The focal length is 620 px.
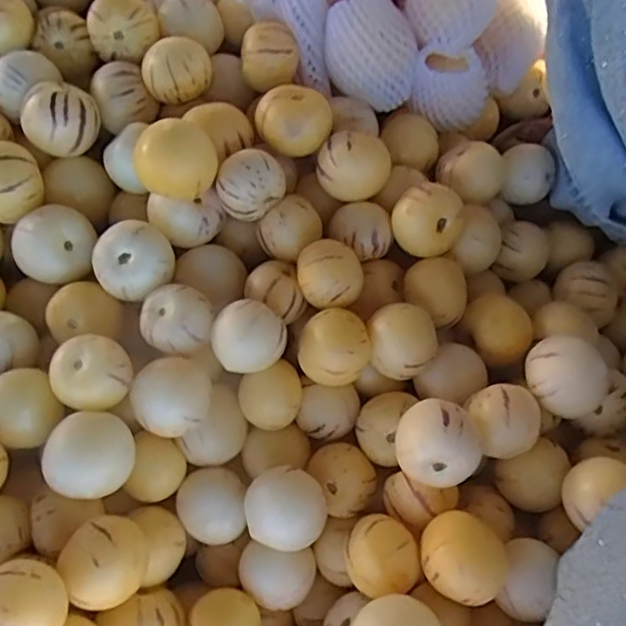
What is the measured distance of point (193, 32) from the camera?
522mm

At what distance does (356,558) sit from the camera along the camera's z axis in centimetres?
42.0

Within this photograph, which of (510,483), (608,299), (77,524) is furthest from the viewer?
(608,299)

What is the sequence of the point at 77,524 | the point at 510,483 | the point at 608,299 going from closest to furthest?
the point at 77,524, the point at 510,483, the point at 608,299

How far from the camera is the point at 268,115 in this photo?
1.562 feet

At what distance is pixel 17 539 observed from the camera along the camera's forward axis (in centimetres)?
41.1

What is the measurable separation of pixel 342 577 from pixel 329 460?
0.086 metres

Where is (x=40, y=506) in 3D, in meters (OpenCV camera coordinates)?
(-0.184, 0.130, 0.420)

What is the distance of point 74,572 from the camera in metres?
0.387

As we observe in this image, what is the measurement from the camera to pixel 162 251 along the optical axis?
450mm

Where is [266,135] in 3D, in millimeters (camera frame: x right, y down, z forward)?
(-37, -139, 487)

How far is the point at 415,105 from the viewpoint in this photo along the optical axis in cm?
53.0

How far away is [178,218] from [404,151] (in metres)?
0.201

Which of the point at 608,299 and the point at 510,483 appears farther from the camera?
the point at 608,299

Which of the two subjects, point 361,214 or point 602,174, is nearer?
point 602,174

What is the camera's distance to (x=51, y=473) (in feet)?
1.309

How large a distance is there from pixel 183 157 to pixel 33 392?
19.3 centimetres

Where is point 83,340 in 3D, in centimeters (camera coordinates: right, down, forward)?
(-15.7, 1.9, 42.6)

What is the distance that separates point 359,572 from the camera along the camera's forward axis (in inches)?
16.49

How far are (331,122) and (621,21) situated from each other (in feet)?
0.808

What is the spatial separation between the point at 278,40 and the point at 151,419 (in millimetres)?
310

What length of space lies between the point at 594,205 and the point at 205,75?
1.075 ft

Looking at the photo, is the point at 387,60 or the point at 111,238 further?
the point at 387,60
